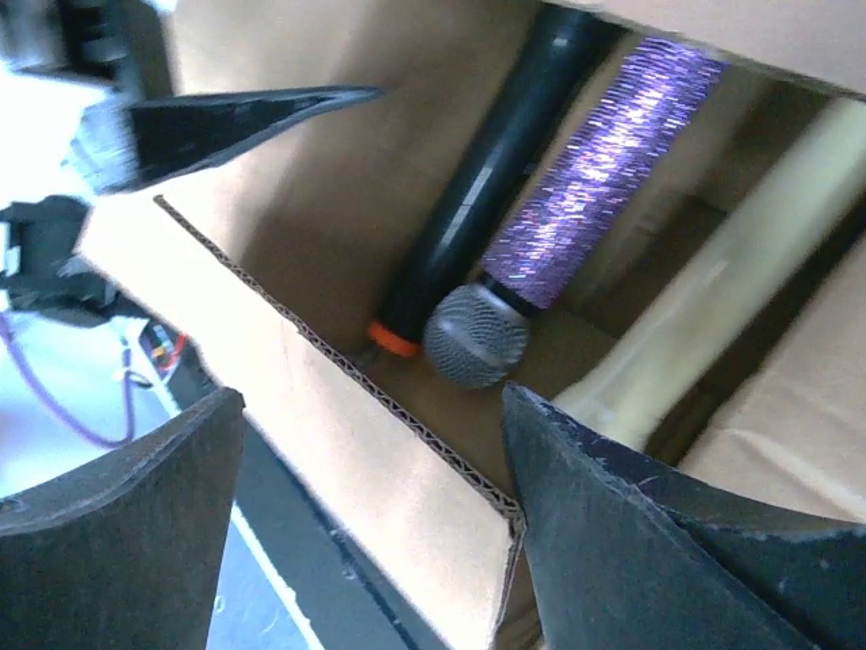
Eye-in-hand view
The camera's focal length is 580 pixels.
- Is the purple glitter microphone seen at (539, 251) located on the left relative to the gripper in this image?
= no
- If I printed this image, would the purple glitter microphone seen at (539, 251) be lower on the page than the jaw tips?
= no
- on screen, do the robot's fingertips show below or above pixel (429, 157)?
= below
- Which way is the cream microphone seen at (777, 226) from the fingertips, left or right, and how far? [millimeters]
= 158 right
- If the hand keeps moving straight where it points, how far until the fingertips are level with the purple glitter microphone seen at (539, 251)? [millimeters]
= 122
